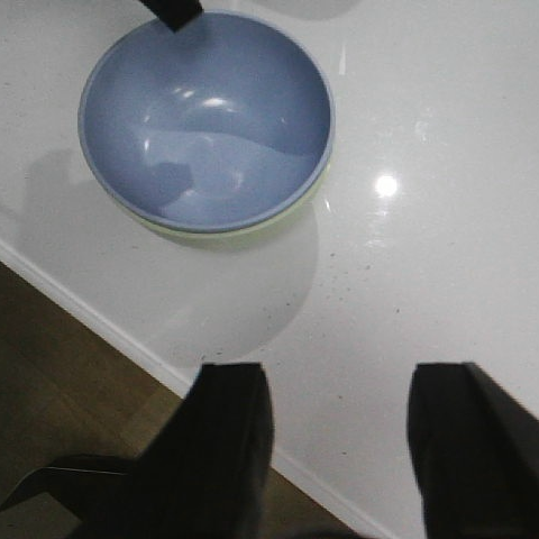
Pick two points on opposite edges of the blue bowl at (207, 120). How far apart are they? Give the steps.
Physical size ≈ 13.3 cm
Opposite edges: (79, 122), (332, 122)
Apparent size = 332 - 79 = 253 px
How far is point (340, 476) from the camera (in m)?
0.291
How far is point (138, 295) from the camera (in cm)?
33.2
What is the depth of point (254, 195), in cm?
34.2
